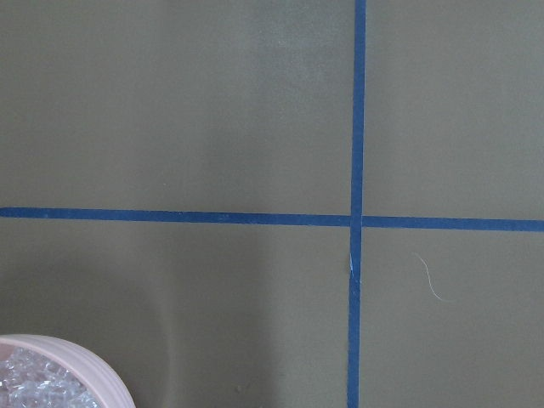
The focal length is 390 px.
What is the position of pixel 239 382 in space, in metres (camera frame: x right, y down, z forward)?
(-0.030, 0.163, 0.355)

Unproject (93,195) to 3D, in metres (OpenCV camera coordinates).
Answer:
(-0.170, -0.007, 0.371)

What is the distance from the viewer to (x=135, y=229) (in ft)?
1.21

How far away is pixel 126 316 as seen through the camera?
1.191 feet

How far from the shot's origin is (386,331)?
35.1cm

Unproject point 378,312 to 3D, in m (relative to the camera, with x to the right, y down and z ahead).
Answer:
(0.095, 0.098, 0.352)

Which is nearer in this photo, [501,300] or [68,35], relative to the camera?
[501,300]

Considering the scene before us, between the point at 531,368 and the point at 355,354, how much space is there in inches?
6.05

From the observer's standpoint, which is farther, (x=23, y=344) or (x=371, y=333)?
(x=371, y=333)

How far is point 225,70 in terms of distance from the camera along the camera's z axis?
0.37 meters

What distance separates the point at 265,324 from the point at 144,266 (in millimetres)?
124

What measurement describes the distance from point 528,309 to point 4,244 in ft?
1.59

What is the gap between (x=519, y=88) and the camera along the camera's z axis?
14.02 inches

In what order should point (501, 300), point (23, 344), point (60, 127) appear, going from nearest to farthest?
point (23, 344)
point (501, 300)
point (60, 127)

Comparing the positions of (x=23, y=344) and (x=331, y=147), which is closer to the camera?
(x=23, y=344)

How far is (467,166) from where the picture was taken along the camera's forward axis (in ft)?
1.16

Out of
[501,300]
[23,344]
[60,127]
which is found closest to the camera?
[23,344]

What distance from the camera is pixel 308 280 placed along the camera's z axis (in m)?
0.36

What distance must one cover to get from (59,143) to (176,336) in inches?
8.43

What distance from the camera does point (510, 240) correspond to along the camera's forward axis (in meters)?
0.35

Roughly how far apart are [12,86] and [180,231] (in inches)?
8.65

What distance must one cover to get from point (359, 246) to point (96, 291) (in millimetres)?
247

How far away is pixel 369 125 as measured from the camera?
361 millimetres
